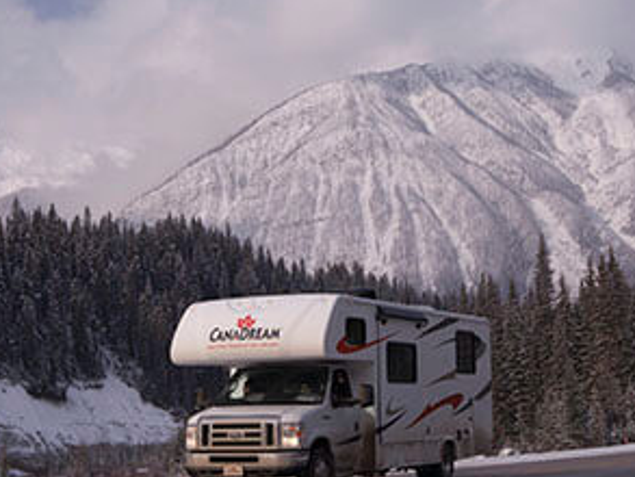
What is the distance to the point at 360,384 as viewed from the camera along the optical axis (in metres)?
18.1

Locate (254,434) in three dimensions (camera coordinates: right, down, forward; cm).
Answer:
(-101, 316, 1651)

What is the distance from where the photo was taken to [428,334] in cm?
2042

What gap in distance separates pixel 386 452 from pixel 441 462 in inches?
98.0

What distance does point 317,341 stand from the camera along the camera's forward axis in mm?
17187

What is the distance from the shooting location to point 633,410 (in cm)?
7075

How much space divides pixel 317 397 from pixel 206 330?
99.3 inches

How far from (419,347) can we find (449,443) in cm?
245

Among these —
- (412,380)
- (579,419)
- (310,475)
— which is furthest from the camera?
(579,419)

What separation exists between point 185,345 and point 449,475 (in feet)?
21.1

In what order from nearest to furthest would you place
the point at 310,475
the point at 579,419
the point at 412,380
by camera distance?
the point at 310,475 < the point at 412,380 < the point at 579,419

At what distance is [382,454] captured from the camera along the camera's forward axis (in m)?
18.4

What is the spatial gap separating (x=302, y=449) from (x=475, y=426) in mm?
7104

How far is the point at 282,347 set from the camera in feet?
57.2

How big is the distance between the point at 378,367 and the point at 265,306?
2.33 meters

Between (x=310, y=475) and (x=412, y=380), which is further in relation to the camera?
(x=412, y=380)

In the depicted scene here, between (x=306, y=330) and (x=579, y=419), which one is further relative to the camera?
(x=579, y=419)

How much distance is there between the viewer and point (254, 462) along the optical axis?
16.4 metres

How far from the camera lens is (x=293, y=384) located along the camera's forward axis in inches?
690

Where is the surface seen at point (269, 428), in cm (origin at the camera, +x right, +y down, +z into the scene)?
(-76, 304, 1641)

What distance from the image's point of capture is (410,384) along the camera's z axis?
1946 centimetres

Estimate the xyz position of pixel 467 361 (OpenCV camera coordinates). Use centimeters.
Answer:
(322, 263, 2195)
